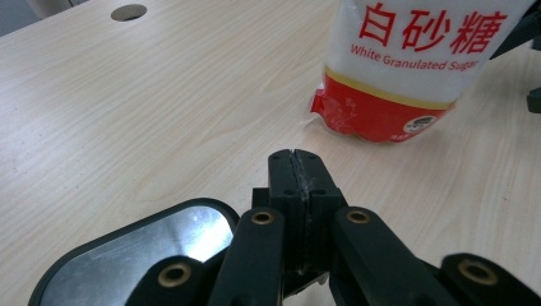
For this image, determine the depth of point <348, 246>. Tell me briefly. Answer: I'd estimate 6.6 centimetres.
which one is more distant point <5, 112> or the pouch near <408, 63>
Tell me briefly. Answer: Point <5, 112>.
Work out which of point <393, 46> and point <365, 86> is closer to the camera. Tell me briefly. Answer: The closer one is point <393, 46>.
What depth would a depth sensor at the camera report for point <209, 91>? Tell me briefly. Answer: Approximately 27.5 centimetres.
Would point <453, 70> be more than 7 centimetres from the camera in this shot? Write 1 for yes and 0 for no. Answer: 1
